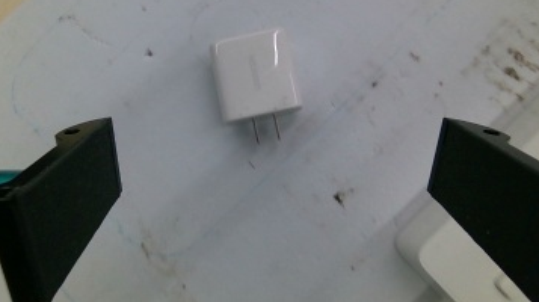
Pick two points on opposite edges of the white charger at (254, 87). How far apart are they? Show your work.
Real span ≈ 4.4 cm
Edges: (219, 95), (294, 79)
Span in the image = √((294 - 219)² + (95 - 79)²) = 77 px
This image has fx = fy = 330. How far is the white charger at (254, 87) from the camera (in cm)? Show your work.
Depth = focal length × real span / span in the image = 330 × 4.4 / 77 = 18.9 cm
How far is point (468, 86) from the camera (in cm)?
20.7
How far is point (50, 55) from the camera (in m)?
0.224
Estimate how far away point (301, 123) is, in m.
0.210
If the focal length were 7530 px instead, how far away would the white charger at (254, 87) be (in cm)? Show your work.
Depth = focal length × real span / span in the image = 7530 × 4.4 / 77 = 430.3 cm
